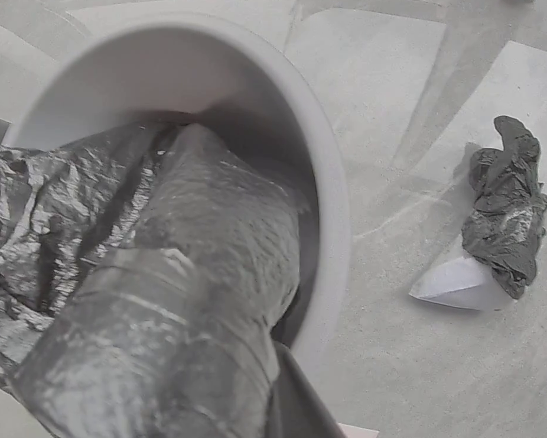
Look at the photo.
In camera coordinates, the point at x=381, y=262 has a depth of 0.328m.
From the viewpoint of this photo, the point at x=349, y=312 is 0.335m away.
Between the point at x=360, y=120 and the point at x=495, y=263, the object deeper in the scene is the point at x=360, y=120.
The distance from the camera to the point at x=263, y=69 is 0.112m.
